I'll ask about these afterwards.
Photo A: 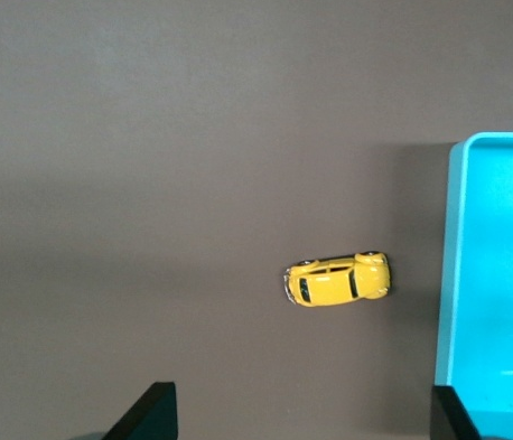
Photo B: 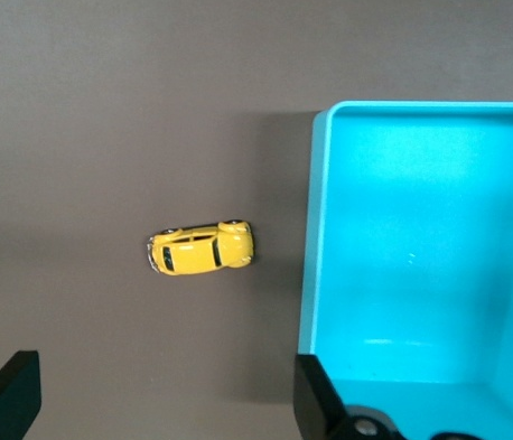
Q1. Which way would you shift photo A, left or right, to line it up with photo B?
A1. left

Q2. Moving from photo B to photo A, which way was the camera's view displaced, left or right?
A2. left

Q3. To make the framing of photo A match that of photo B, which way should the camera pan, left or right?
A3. right

